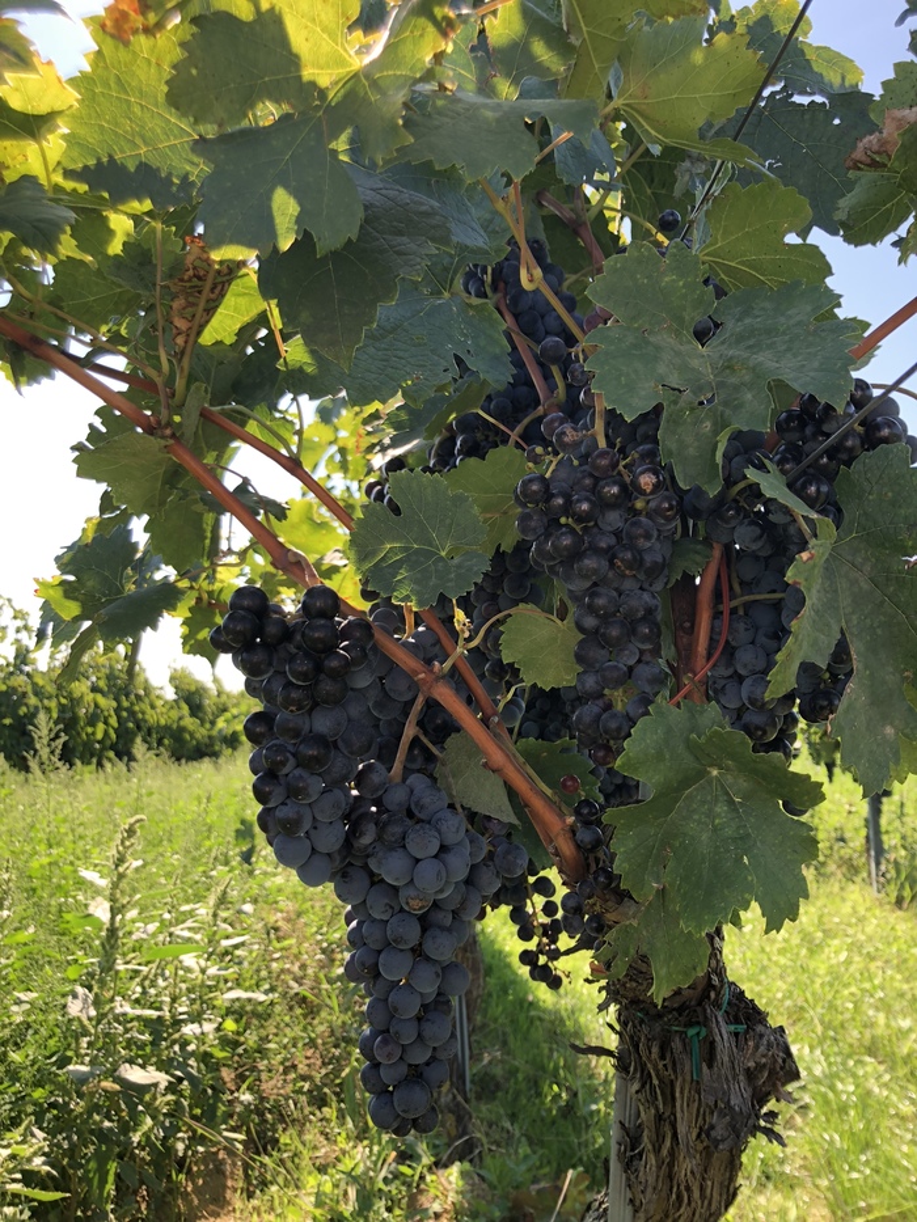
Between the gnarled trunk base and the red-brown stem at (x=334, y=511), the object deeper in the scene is the gnarled trunk base.
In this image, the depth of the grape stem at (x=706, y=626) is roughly 23.7in.
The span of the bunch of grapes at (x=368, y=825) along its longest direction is 10.1in.
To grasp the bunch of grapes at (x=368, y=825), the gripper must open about 4.3in.
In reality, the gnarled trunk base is 3.6in wide.
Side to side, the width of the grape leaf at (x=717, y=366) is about 4.2in.
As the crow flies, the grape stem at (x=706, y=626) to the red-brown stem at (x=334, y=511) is 7.3in.
